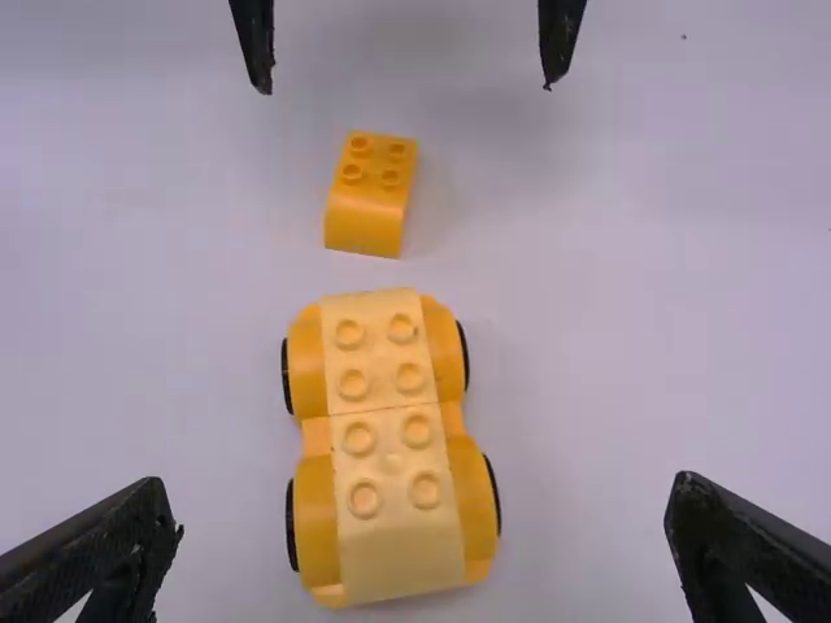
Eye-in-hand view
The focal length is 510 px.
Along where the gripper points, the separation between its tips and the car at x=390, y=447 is 1.6 inches.
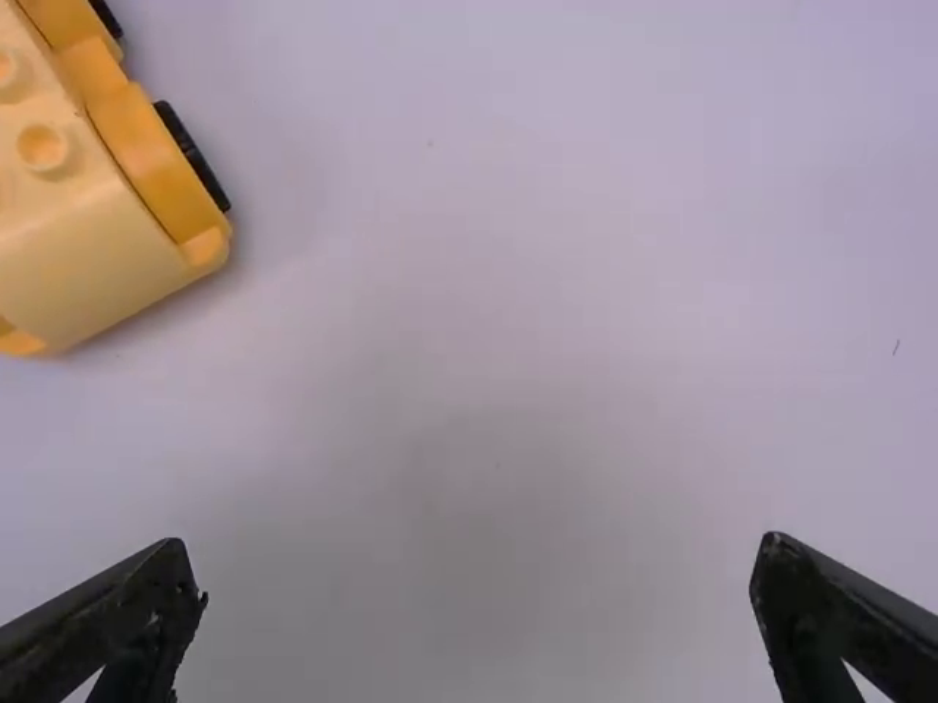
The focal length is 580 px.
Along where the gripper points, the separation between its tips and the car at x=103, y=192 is 1.6 inches.
